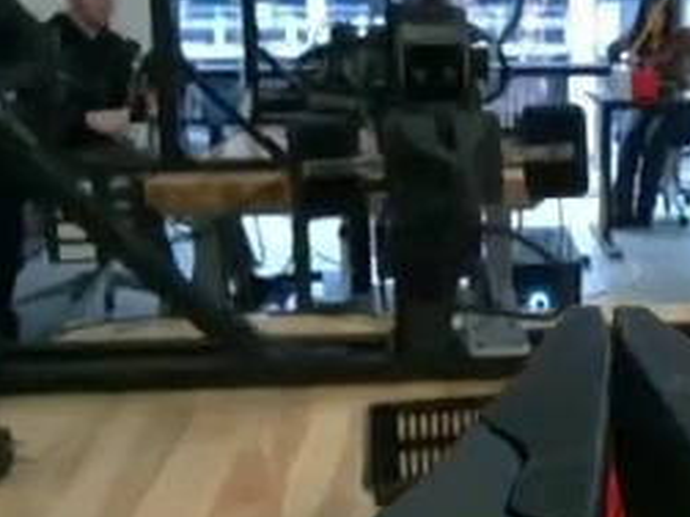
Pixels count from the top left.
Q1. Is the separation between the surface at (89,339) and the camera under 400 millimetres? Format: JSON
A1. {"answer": false}

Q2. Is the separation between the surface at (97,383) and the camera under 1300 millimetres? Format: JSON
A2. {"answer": true}

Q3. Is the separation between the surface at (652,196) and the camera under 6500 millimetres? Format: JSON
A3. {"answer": true}

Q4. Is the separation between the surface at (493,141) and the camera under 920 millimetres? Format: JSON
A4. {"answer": true}

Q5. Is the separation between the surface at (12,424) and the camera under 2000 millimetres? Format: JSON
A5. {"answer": true}

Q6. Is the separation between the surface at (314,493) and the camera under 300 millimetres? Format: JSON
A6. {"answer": false}

